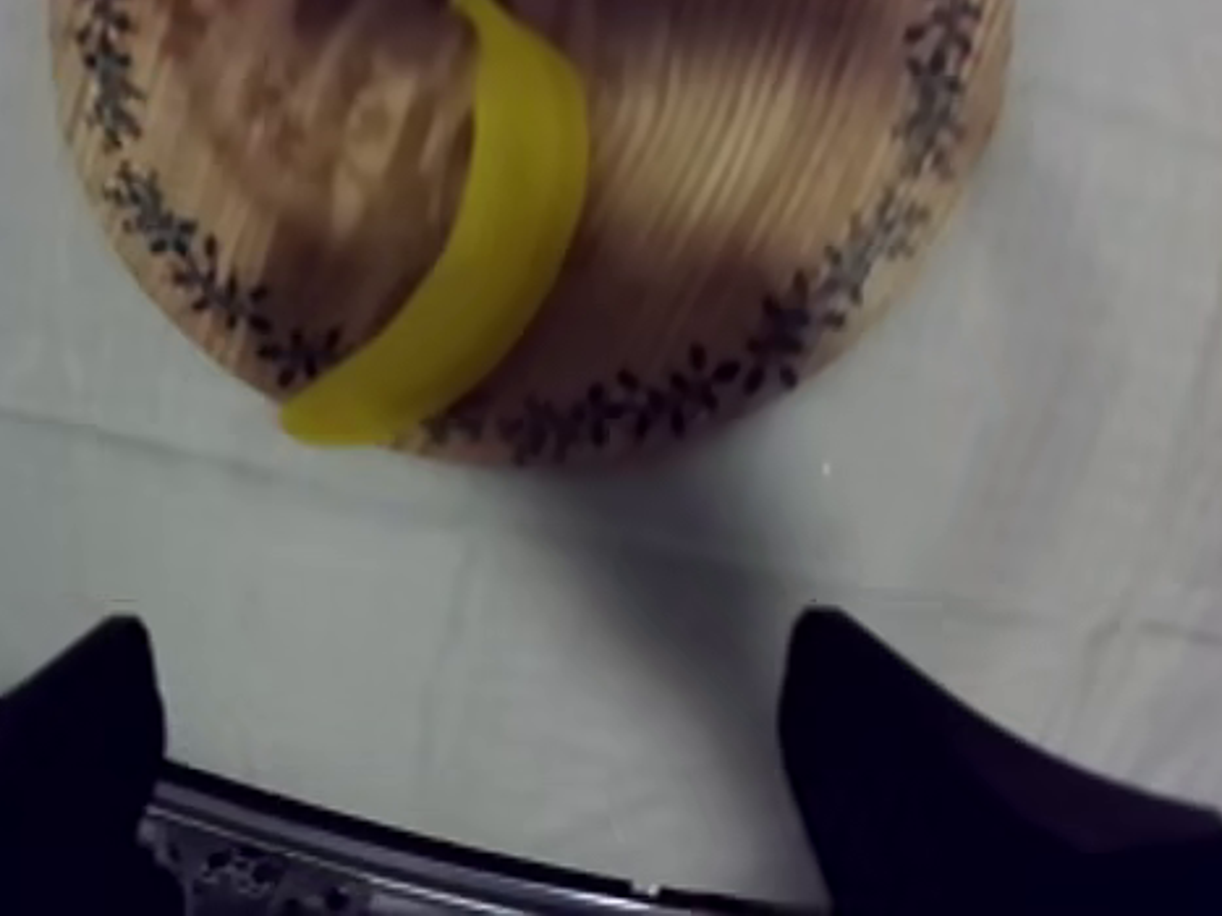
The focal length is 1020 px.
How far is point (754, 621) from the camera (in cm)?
33.1
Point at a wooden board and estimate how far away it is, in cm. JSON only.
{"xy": [788, 53], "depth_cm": 27.8}
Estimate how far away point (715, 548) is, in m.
0.33
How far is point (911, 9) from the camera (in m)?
0.26
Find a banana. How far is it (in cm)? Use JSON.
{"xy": [467, 315], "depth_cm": 27.5}
